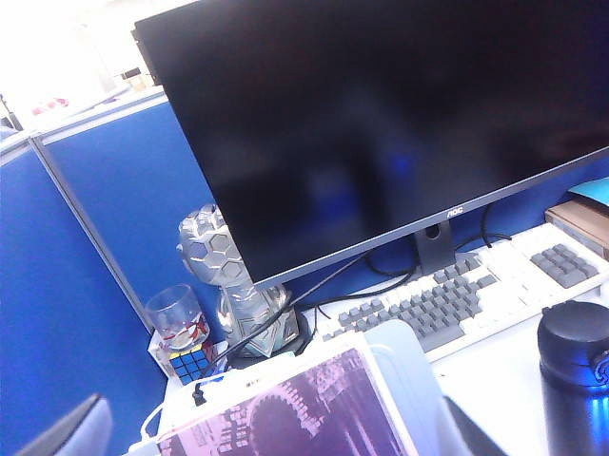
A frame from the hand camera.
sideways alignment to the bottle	206 millimetres right
